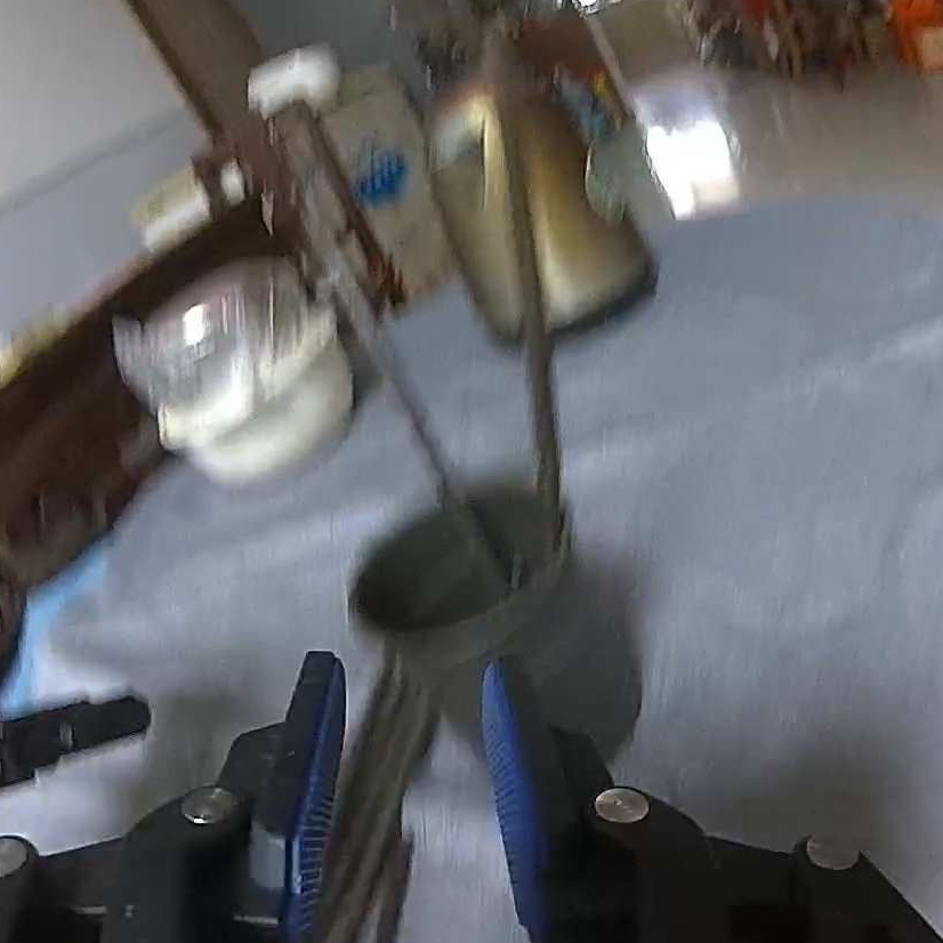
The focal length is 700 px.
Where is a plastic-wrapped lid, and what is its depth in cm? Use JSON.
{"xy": [233, 338], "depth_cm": 52.8}
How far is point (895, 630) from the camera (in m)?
0.222
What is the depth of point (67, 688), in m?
0.481
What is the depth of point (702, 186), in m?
2.391
